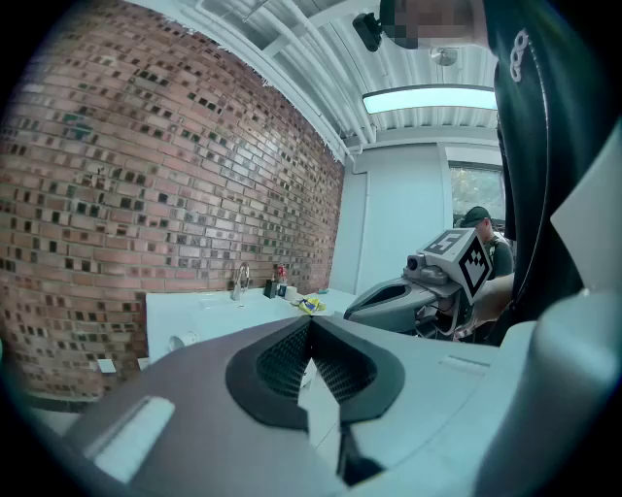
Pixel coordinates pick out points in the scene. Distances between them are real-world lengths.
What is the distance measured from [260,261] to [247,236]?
223 mm

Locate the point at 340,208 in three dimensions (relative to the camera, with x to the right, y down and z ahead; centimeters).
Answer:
(41.0, -55.3, 207.2)

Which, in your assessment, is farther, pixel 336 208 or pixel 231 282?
pixel 336 208

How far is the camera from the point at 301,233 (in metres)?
1.422

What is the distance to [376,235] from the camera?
1.756m

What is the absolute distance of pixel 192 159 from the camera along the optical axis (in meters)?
0.585

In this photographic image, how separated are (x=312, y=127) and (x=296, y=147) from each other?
43.0 cm

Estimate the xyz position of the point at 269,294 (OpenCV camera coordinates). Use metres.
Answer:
(-0.316, 0.360, 1.036)

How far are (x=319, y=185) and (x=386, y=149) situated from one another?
121.2 cm

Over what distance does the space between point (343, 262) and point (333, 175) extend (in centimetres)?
118.6

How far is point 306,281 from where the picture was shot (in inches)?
62.32

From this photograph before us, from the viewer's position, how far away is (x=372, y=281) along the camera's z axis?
1714 millimetres

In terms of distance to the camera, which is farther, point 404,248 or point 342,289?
point 342,289

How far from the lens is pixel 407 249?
5.049 feet

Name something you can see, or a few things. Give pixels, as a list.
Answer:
- cup [181,342]

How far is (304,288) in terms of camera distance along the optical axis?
1.574m

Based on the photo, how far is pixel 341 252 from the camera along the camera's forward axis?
199.2 centimetres

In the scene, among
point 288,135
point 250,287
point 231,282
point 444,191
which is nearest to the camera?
point 231,282
